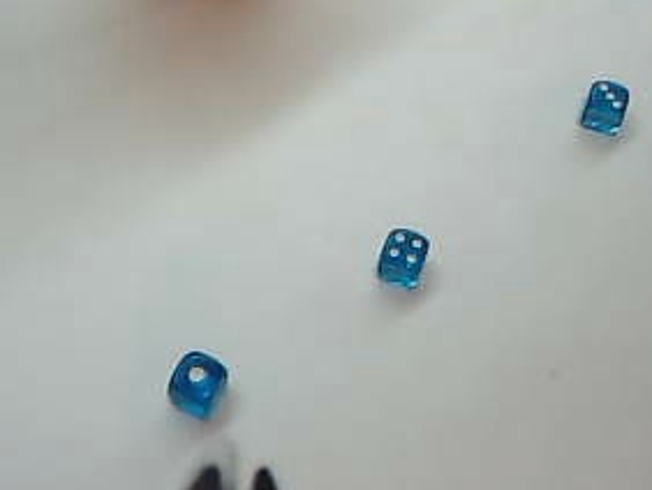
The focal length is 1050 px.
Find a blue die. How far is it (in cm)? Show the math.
Position in the image: (193, 384)
Opposite edges: (185, 412), (210, 355)
Span in the image = sqrt((210 - 185)^2 + (412 - 355)^2) = 62 px
Actual span ≈ 1.5 cm
Distance from the camera = focal length * actual span / span in the image = 1050 * 1.5 / 62 = 25.4 cm
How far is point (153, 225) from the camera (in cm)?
29.3
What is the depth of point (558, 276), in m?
0.29
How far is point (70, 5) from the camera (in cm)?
33.8
